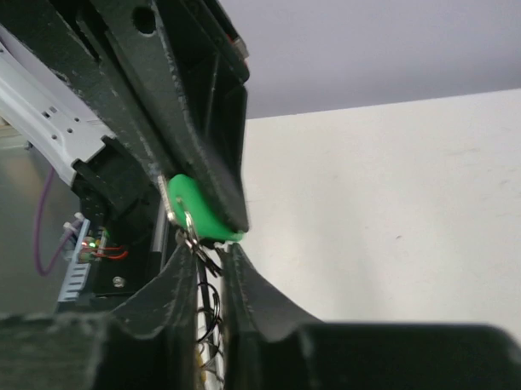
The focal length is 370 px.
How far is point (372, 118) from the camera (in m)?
0.63
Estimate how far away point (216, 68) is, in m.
0.16
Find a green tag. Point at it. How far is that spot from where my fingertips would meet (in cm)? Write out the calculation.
Where the fingertips would meet: at (212, 251), depth ≈ 14.9 cm
Green tag: at (183, 191), depth ≈ 13.4 cm
Forward = object depth − fingertip depth = 13.4 − 14.9 = -1.5 cm
Right of the fingertips ≈ -1.0 cm
Down from the fingertips ≈ -2.4 cm
Total distance = √(forward² + right² + down²) = √((-1.5)² + (-1.0)² + (-2.4)²) = 3.0 cm
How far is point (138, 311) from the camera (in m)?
0.08
